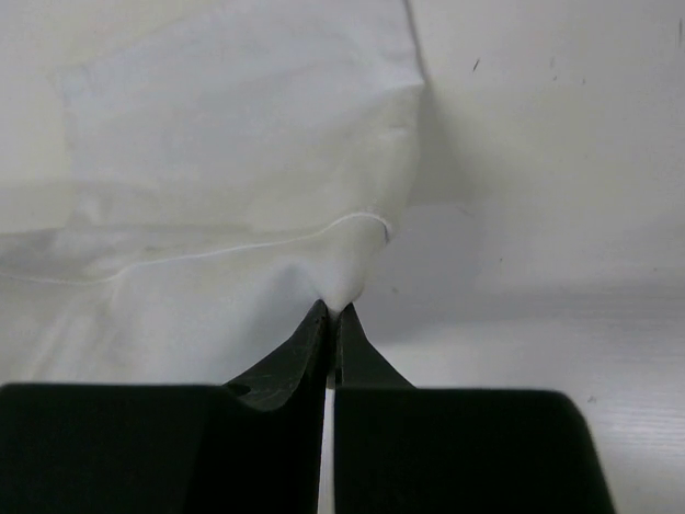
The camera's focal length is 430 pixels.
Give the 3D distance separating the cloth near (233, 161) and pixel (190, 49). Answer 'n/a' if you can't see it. roughly 10.2 centimeters
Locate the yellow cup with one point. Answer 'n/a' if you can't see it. n/a
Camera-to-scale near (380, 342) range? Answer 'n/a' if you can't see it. n/a
